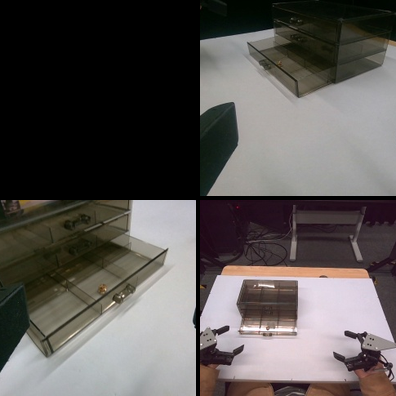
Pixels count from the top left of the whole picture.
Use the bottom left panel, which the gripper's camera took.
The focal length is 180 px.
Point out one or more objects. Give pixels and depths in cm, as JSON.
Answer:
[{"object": "knob", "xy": [122, 294], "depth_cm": 22.2}]

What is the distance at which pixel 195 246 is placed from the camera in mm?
340

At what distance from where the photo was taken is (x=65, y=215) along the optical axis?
0.20 m

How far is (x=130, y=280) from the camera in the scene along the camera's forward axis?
228 mm

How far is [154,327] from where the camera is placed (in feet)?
0.67

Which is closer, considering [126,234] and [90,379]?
[90,379]

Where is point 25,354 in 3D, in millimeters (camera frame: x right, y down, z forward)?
(-77, 60, 187)

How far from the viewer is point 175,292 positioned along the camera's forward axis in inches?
9.70

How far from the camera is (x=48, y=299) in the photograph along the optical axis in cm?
24.0

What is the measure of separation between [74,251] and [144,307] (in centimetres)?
11.5

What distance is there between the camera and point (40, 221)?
187 millimetres

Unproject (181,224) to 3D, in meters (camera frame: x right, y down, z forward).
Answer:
(0.200, -0.176, 0.420)

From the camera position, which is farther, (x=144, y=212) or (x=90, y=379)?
(x=144, y=212)

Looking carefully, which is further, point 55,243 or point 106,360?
point 55,243

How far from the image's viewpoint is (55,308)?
0.750 ft

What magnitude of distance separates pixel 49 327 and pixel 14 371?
58mm

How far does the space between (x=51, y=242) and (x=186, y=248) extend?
0.26 m
